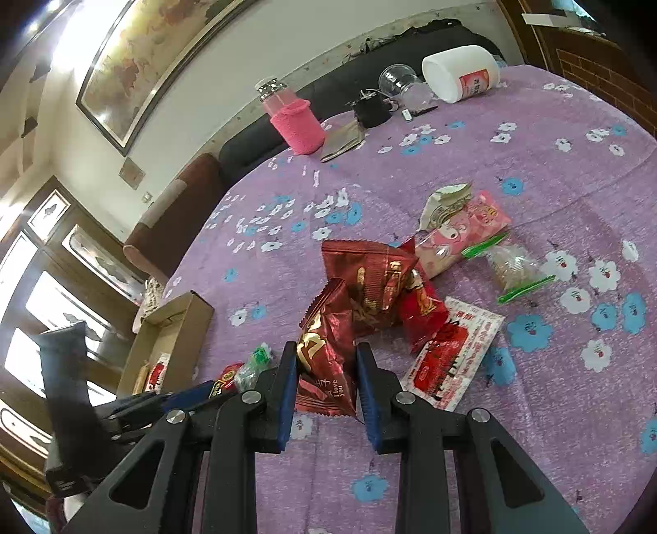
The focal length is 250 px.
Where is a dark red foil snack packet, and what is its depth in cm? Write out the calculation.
Location: (328, 349)
Opposite edges: (297, 346), (354, 347)
Apparent span = √((354 − 297)² + (347 − 346)²) = 57 px
Real span ≈ 2.6 cm
Distance = focal length × real span / apparent span = 250 × 2.6 / 57 = 11.4 cm
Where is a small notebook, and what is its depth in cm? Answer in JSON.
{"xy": [343, 141], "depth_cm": 37.6}
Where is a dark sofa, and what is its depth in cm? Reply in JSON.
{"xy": [255, 139], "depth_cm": 131.5}
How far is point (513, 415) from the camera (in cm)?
8.3
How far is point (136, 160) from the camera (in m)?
1.652
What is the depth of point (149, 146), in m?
1.550
